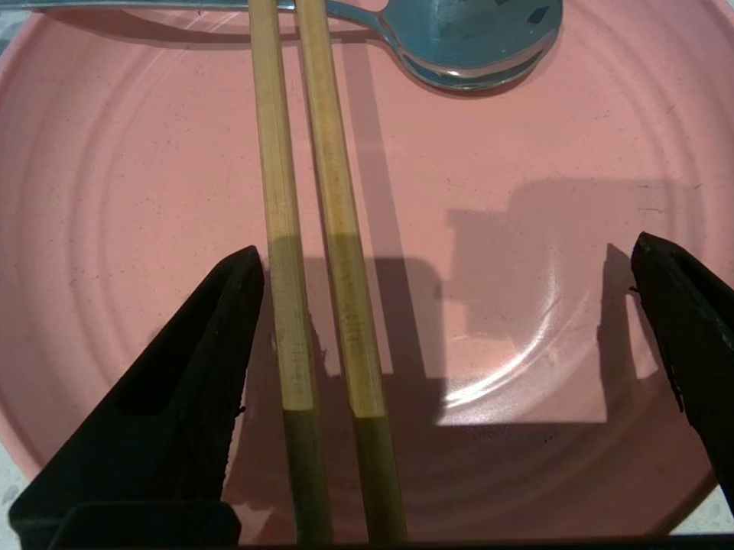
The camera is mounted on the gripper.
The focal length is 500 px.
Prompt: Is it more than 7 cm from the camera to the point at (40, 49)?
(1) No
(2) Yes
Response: (2)

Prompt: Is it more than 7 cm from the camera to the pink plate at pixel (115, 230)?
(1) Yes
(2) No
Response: (1)

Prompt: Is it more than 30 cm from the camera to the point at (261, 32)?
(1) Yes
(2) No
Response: (2)

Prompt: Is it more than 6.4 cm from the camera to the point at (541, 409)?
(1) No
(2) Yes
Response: (2)

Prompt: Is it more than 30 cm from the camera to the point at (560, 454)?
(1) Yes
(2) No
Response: (2)

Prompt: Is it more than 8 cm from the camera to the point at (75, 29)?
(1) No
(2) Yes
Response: (2)

